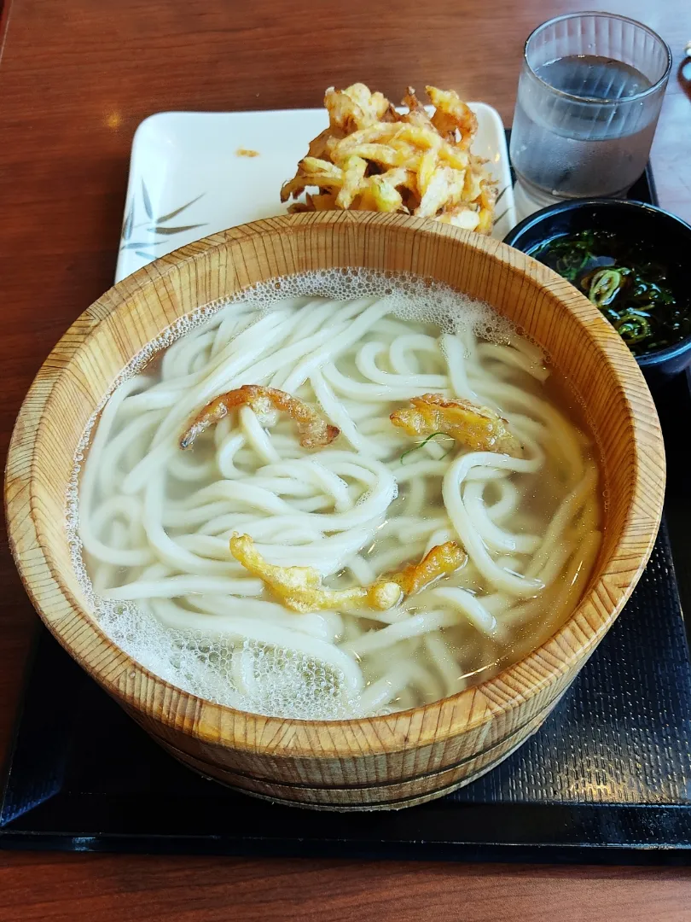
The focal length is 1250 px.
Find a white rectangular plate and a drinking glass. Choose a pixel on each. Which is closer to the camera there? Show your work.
White rectangular plate: pixel (234, 183), depth: about 65.0 cm
Drinking glass: pixel (586, 107), depth: about 57.8 cm
Depths: 57.8 < 65.0
Closer to the camera: drinking glass
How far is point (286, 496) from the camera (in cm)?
47.5
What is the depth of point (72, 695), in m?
0.473
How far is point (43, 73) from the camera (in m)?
0.730
